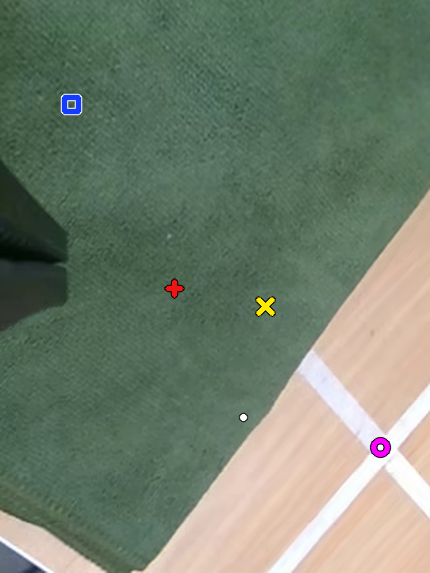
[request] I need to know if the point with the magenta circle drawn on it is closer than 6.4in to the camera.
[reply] no
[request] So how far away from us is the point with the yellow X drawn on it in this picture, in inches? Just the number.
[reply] 10.6
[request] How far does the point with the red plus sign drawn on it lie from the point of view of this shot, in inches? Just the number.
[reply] 10.0
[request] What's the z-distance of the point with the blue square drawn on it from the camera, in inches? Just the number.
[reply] 9.0
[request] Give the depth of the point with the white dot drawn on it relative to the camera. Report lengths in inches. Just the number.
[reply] 10.6
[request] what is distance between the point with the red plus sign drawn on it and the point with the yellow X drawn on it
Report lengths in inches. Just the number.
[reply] 1.7
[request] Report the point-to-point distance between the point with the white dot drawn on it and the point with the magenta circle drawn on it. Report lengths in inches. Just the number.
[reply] 3.4
